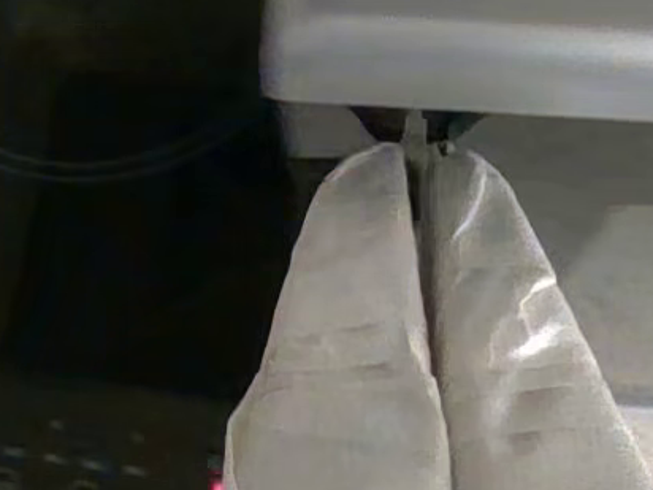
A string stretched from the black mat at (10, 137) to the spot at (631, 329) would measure 9 in.
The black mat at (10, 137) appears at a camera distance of 14 in.
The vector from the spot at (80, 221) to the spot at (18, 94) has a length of 2 in.
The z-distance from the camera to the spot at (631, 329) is 13 in.
